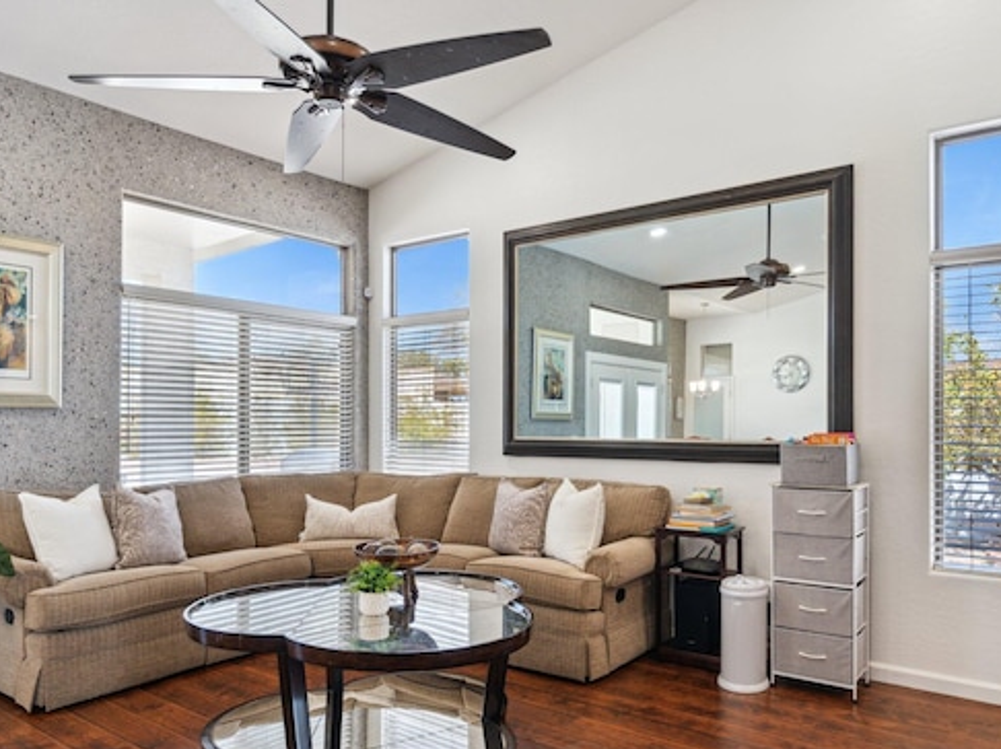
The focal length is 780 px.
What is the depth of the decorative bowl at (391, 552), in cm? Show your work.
Opposite edges: (355, 553), (438, 553)
True span ≈ 32.9 cm
Span in pixels = 438 − 355 = 83 px
Distance from the camera = focal length × true span / span in pixels = 780 × 32.9 / 83 = 309.2 cm
